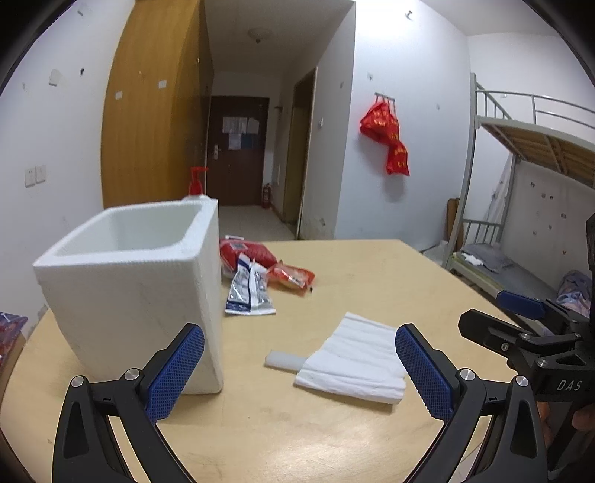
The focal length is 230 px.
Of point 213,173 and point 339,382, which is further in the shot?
point 213,173

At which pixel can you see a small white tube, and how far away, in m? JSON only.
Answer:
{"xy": [283, 362], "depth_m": 0.246}

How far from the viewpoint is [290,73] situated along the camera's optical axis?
8.812 ft

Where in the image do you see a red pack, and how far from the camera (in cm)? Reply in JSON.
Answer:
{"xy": [248, 250], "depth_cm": 41.2}

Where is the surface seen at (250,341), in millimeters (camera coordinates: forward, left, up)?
(282, 63, -109)

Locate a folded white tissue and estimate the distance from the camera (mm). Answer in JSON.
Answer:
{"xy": [353, 359], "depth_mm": 259}

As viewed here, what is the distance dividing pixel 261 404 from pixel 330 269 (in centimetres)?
33.6

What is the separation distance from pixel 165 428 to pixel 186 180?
90.65 inches

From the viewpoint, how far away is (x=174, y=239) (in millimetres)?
273

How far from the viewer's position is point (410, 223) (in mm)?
2002

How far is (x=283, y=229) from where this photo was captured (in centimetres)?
301.9

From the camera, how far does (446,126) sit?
1645 mm

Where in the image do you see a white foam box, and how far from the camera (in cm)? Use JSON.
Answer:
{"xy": [134, 282], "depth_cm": 12.7}

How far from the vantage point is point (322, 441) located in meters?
0.164

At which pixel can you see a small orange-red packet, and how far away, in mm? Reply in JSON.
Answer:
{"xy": [292, 277], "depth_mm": 396}

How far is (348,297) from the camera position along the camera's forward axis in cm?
39.8

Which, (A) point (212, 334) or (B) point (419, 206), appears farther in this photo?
(B) point (419, 206)

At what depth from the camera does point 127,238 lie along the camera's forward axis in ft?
0.823

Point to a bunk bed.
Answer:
(509, 187)

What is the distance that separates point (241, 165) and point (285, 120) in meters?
1.198

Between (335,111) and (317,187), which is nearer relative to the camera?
(335,111)

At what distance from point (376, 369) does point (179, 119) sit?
2.007 m

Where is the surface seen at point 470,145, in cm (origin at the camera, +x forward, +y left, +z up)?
(107.4, -115.6, 76.6)
